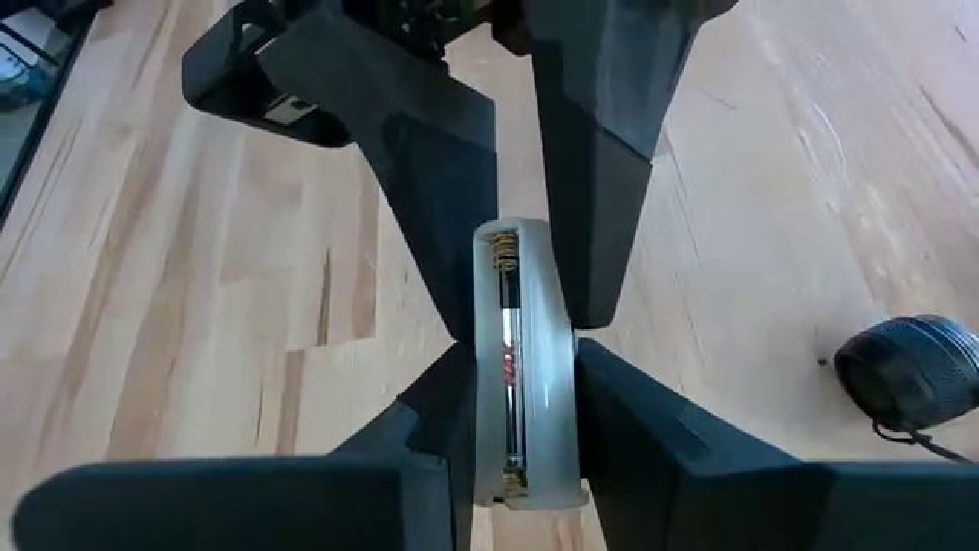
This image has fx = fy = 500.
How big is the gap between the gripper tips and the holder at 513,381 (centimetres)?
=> 2.3
